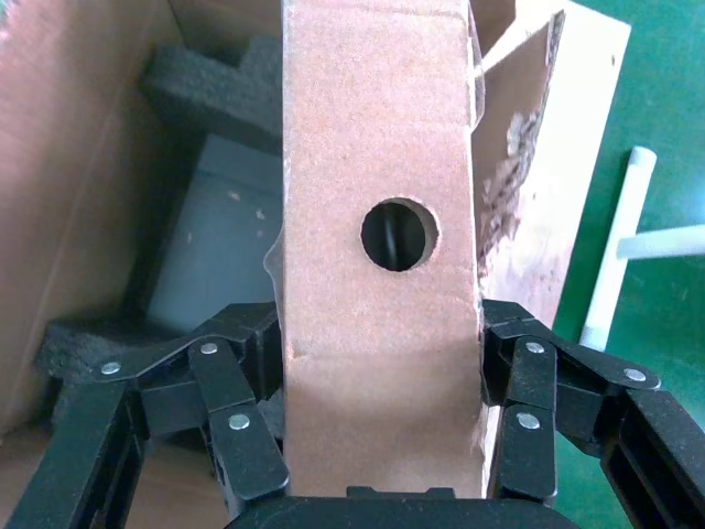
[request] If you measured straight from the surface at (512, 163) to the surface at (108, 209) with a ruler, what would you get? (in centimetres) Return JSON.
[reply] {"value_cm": 34.8}
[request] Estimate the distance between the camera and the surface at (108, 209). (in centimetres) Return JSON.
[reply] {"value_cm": 43.3}
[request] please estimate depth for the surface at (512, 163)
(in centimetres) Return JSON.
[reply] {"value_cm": 30.0}
